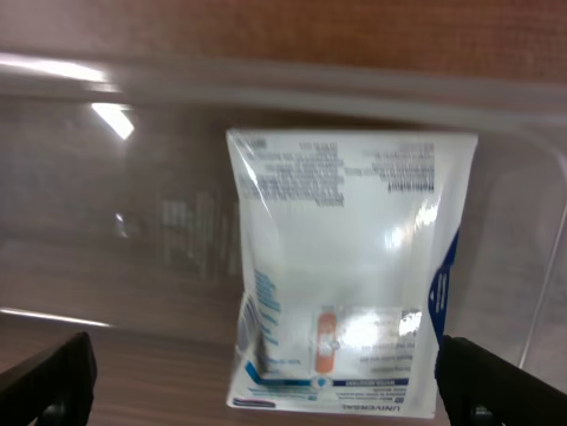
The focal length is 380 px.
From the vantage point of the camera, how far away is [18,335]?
206mm

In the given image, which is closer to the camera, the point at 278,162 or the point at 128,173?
the point at 278,162

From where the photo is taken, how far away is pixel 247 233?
0.443 feet

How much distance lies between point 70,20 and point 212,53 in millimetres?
64

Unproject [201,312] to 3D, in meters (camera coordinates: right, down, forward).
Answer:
(-0.041, 0.050, 0.192)

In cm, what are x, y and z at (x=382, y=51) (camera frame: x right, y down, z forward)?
(4.0, -6.5, 15.5)

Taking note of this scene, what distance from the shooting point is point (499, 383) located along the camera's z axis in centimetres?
7.2

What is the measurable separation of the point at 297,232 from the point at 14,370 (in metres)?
0.086

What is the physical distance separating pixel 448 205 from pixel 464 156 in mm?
16

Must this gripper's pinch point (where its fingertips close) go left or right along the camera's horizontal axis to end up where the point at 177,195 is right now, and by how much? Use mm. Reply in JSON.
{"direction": "left", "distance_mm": 47}

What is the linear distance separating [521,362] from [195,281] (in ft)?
0.530

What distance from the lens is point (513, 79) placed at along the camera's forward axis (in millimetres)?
154

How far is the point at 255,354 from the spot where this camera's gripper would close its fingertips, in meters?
0.056

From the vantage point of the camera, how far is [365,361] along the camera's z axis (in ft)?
0.460

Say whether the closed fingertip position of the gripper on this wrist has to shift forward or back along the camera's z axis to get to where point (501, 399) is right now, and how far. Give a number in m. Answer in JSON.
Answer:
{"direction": "back", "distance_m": 0.024}

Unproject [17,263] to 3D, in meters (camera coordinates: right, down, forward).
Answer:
(-0.138, 0.026, 0.194)

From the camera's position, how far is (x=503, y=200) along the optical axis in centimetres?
16.6

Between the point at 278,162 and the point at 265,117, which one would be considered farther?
the point at 265,117

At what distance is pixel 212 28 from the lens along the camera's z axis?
0.158 m

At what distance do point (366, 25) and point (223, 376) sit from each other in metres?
0.180

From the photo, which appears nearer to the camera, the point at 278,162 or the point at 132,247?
the point at 278,162

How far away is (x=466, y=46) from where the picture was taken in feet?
0.499

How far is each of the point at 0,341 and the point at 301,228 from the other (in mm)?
192

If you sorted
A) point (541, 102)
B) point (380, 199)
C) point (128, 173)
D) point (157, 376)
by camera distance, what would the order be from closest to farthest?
point (380, 199) < point (541, 102) < point (128, 173) < point (157, 376)

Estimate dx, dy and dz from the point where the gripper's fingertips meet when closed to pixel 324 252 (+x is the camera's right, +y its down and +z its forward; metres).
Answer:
(0.016, -0.021, 0.037)

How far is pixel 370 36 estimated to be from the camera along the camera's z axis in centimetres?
15.4

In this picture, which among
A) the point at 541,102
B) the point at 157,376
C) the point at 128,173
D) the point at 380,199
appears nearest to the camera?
the point at 380,199
